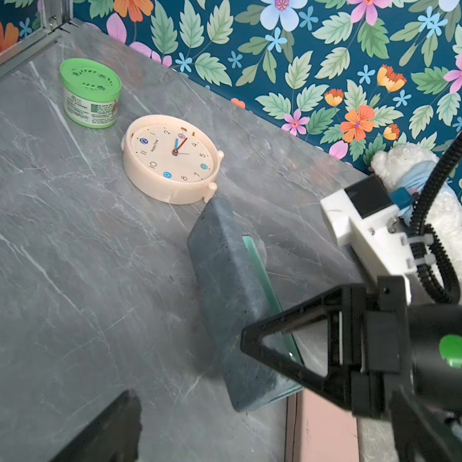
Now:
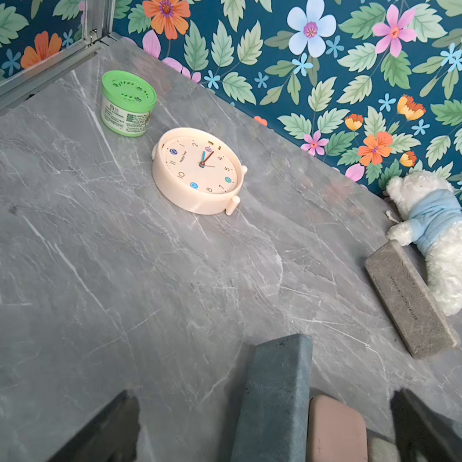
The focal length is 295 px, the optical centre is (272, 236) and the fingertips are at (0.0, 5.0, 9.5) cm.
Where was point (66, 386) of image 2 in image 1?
[42, 391]
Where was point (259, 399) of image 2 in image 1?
[243, 387]
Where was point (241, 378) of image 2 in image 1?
[225, 367]
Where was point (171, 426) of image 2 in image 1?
[155, 421]
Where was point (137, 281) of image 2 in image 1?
[112, 278]
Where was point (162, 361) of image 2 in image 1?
[143, 357]
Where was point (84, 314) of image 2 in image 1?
[57, 317]
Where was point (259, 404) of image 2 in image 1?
[244, 392]
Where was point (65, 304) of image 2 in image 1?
[36, 308]
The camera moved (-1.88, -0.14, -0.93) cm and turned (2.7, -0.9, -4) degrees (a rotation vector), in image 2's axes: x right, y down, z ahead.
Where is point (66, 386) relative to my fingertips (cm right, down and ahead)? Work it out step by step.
In image 1: (42, 391)
Lens distortion: small
With the camera's turn undone = (42, 391) rotated by (-2.7, 0.9, 4) degrees = (33, 390)
Shift in x = 33 − 66 = -33 px
Pixels from centre = 33 − 272 = -239 px
Depth = (focal length × move right − pixels from centre × move ahead) / shift = (295 × (-1.88) − (-239) × (-0.93)) / (-33) = (-554.6 − 222.27) / (-33) = -776.87 / (-33) = 23.5 cm
Right of the camera ≈ -16.3 cm
Down from the camera ≈ 11.2 cm
Offset = (right, down, depth) − fingertips = (-16.3, 11.2, 23.5) − (0.0, 5.0, 9.5) = (-16.3, 6.2, 14.0) cm
Is that point where the fingertips would close? no
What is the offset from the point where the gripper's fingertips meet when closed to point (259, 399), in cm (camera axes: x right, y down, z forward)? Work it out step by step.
In image 1: (243, 387)
Lens distortion: small
With the camera's turn undone = (243, 387) rotated by (-2.7, 0.9, 4) degrees = (236, 402)
Shift in x = 236 − 259 = -23 px
Pixels from centre = 236 − 272 = -36 px
Depth = (focal length × move right − pixels from centre × move ahead) / shift = (295 × (-1.88) − (-36) × (-0.93)) / (-23) = (-554.6 − 33.48) / (-23) = -588.08 / (-23) = 25.6 cm
Right of the camera ≈ -1.1 cm
Down from the camera ≈ 13.2 cm
Offset = (right, down, depth) − fingertips = (-1.1, 13.2, 25.6) − (0.0, 5.0, 9.5) = (-1.1, 8.2, 16.1) cm
Is that point where the fingertips would close? no
